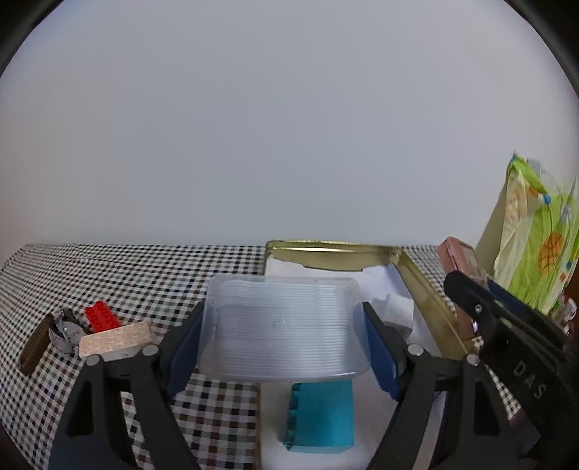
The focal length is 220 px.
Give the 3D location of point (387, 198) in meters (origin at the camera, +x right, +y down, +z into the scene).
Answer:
(0.181, -0.082, 0.354)

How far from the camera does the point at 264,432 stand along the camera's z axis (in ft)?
0.403

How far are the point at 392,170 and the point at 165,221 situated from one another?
15.13 inches

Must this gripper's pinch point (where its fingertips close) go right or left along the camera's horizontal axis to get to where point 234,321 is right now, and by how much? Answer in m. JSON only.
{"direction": "left", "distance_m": 0.023}

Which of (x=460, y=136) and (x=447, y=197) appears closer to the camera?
(x=460, y=136)

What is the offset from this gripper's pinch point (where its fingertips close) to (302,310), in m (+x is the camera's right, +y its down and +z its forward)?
(0.010, -0.004, -0.026)

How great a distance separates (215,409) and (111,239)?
35.4 centimetres

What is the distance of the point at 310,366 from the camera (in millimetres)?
90

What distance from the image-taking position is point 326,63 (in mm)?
229

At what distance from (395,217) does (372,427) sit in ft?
1.146

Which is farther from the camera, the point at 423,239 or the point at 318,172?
the point at 423,239

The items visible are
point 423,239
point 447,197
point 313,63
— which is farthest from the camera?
point 423,239

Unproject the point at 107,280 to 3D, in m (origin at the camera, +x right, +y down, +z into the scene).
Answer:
(-0.252, 0.050, 0.244)

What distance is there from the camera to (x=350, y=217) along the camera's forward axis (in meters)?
0.365

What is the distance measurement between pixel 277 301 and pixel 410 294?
24.4cm

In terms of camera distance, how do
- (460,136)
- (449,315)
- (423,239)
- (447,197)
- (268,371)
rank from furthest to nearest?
(423,239) → (447,197) → (460,136) → (449,315) → (268,371)

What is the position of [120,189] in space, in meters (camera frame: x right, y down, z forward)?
(-0.268, -0.092, 0.287)

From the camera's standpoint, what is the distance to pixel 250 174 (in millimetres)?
309

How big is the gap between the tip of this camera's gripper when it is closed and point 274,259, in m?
0.154

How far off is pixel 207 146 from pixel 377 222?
31.1 centimetres

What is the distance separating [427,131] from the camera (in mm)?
290

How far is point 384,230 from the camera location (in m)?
0.389

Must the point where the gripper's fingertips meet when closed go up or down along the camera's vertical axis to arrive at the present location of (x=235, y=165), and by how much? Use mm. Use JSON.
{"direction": "up", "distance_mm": 149}

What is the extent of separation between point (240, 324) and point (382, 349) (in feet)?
0.211

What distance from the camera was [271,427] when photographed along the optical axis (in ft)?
0.418

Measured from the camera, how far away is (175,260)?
1.006ft
